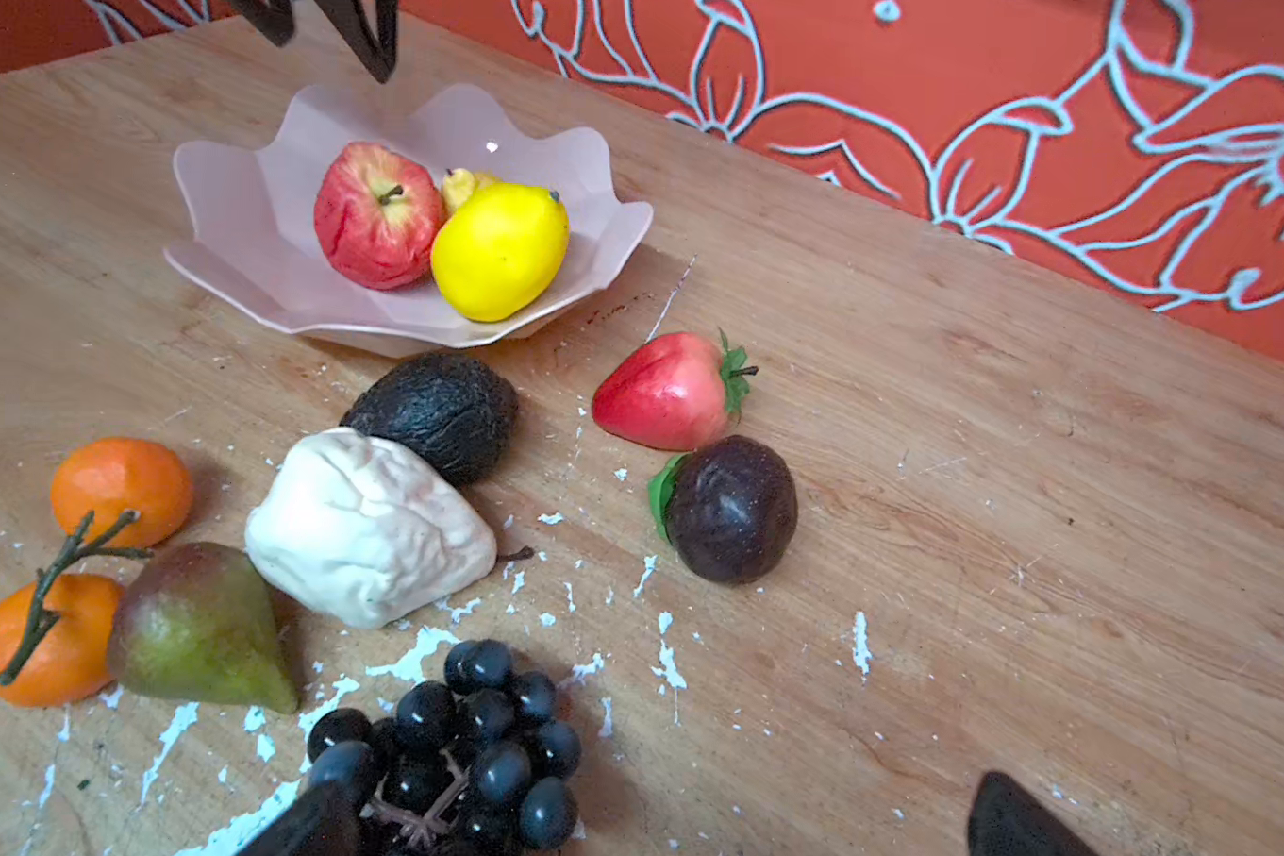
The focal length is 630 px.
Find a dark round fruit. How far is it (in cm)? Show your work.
Pixel: (731, 510)
Edges: (668, 539), (795, 485)
Size in pixels = sqrt((795 - 668)^2 + (539 - 485)^2) = 138 px
Real size ≈ 5.9 cm
Distance = focal length * real size / size in pixels = 630 * 5.9 / 138 = 26.9 cm
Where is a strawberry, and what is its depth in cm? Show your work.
Pixel: (664, 391)
Edges: (615, 369), (738, 415)
Size in pixels = sqrt((738 - 615)^2 + (415 - 369)^2) = 131 px
Real size ≈ 7.0 cm
Distance = focal length * real size / size in pixels = 630 * 7.0 / 131 = 33.7 cm
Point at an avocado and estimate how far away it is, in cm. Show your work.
Pixel: (435, 414)
Edges: (381, 377), (509, 445)
Size in pixels = sqrt((509 - 381)^2 + (445 - 377)^2) = 145 px
Real size ≈ 6.2 cm
Distance = focal length * real size / size in pixels = 630 * 6.2 / 145 = 26.9 cm
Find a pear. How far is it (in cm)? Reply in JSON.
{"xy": [201, 625], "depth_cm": 21.0}
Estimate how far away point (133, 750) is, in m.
0.223
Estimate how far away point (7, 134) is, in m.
0.449
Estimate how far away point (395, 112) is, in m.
0.562
